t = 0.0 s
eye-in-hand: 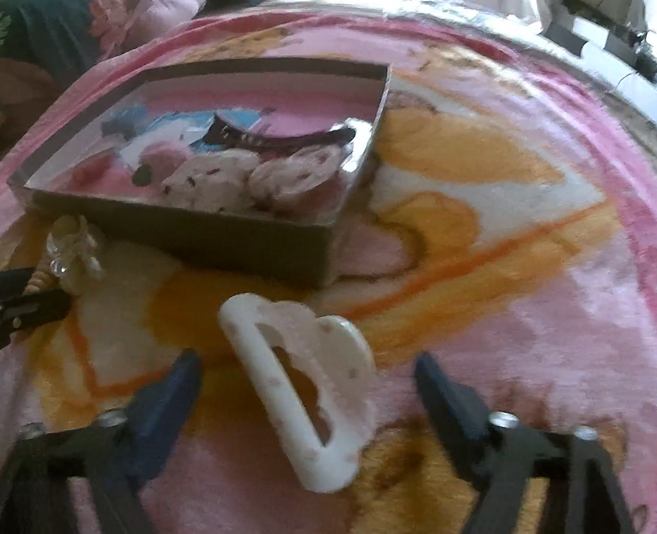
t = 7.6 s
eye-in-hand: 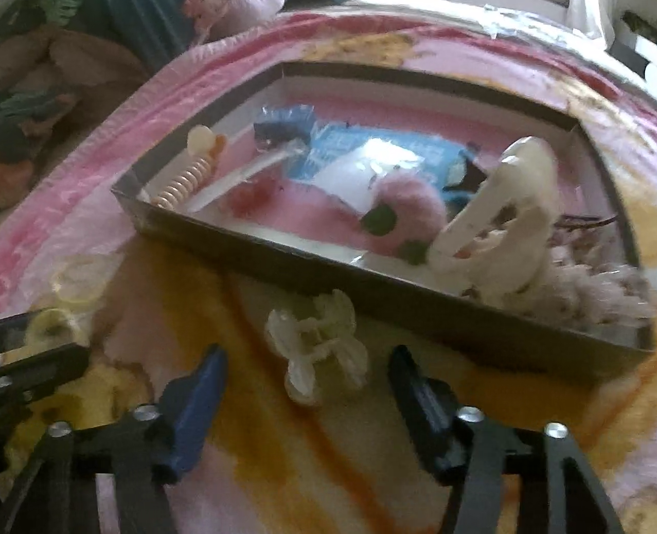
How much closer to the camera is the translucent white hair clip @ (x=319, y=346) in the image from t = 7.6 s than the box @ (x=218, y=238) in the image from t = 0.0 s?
23 millimetres

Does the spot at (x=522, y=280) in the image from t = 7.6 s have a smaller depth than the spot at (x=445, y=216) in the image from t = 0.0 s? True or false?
true

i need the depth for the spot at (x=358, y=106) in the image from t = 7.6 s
264 millimetres

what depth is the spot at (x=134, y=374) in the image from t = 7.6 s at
125 millimetres

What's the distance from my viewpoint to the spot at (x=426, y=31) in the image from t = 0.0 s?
460 millimetres

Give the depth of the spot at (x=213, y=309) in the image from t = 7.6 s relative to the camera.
147 millimetres

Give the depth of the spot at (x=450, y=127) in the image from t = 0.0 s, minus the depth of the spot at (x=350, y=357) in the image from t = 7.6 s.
138 millimetres

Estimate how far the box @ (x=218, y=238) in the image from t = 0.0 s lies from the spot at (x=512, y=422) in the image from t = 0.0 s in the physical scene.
132 millimetres

